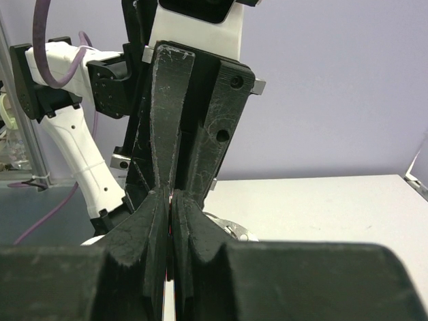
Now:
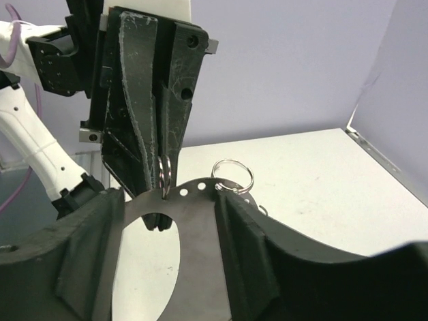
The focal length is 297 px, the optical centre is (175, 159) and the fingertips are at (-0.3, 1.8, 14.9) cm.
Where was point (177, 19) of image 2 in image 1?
[224, 56]
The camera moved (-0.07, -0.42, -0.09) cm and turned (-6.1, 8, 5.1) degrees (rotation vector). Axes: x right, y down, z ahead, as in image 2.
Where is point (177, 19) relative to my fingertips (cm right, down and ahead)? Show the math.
In image 1: (224, 56)
Lens distortion: small
Corrected for the turn = (224, 56) rotated by (6.1, -8, -5.1) degrees = (172, 18)
Parallax in x = 172 − 177 = -5 px, too small to triangulate
Depth by eye ≈ 18.6 cm
Right of the camera = (x − centre x) × depth ÷ focal length = (177 − 175) × 18.6 ÷ 297 = 0.1 cm
Down from the camera = (y − centre y) × depth ÷ focal length = (19 − 159) × 18.6 ÷ 297 = -8.8 cm
From the fingertips = (right, down, depth) − fingertips = (0.1, -8.8, 18.6) − (-0.3, 1.8, 14.9) = (0.4, -10.6, 3.7) cm
Between the fingers? no
